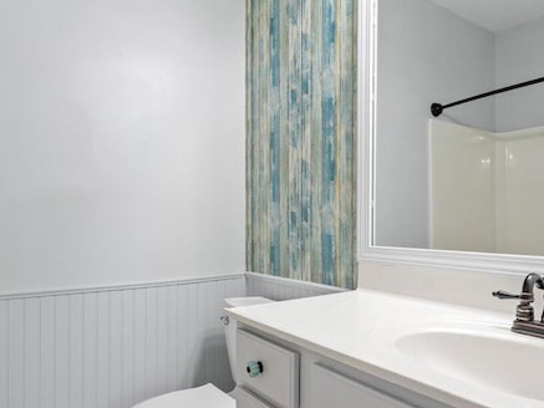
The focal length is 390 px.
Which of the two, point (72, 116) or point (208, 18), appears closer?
point (72, 116)

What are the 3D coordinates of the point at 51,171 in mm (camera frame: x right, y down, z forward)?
(-863, -127, 1517)

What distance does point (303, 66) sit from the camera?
1.70 meters

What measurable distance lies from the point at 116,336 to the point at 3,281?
483 millimetres

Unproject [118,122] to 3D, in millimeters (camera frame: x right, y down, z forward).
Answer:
(-656, -345, 1674)

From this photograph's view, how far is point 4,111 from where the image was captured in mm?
1437

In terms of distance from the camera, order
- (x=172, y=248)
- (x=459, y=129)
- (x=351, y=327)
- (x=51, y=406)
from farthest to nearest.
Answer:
1. (x=172, y=248)
2. (x=51, y=406)
3. (x=459, y=129)
4. (x=351, y=327)

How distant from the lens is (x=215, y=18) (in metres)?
1.99

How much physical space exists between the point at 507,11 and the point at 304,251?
1.05 m

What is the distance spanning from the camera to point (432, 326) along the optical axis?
3.10 ft

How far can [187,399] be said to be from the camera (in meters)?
1.50

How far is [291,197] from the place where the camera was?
5.70ft

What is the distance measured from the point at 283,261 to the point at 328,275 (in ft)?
0.96

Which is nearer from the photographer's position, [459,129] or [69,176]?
[459,129]

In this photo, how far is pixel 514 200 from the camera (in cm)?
104

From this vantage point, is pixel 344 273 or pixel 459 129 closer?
pixel 459 129

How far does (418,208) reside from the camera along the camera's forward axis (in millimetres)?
1296

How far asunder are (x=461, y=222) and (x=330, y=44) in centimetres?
86

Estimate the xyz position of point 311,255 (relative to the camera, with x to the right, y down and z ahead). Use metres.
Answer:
(0.17, 0.22, 1.63)

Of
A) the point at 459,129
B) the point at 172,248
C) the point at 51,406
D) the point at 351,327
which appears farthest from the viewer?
the point at 172,248

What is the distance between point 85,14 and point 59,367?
56.2 inches

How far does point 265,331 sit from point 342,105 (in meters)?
0.93

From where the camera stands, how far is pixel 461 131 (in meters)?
1.20
